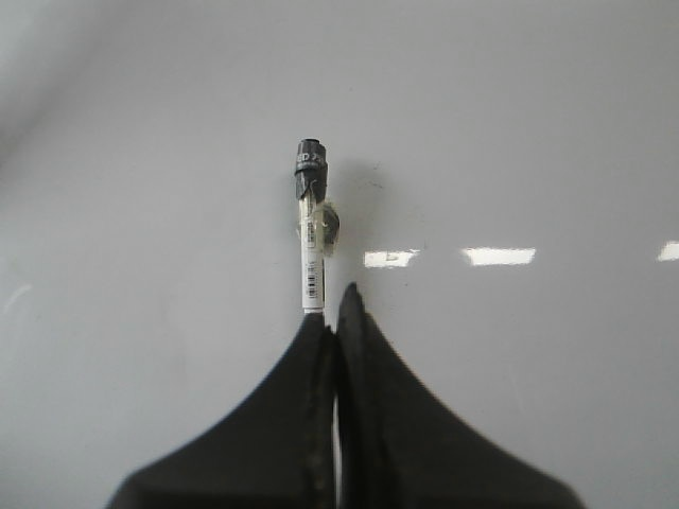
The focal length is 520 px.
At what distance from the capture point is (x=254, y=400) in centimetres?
7.9

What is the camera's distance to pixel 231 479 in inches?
2.26

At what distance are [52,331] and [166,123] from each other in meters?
0.160

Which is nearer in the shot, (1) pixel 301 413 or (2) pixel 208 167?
(1) pixel 301 413

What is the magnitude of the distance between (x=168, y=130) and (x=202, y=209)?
2.47 inches

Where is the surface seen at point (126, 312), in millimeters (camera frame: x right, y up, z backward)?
(-144, -55, -352)

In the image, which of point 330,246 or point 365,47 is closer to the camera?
point 330,246

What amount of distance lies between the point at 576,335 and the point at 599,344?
0.053 feet

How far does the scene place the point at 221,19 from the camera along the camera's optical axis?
385mm

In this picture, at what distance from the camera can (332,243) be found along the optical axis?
0.356 m

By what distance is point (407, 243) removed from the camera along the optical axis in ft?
1.183

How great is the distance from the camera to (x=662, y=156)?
14.59 inches

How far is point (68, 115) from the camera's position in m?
0.373

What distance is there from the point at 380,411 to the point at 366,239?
0.933 feet

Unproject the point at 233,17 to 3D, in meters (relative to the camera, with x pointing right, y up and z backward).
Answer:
(-0.078, 0.157, -0.385)

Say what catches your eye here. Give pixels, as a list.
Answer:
- black cap [311,169]

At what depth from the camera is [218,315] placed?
0.352 metres

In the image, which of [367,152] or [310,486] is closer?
[310,486]
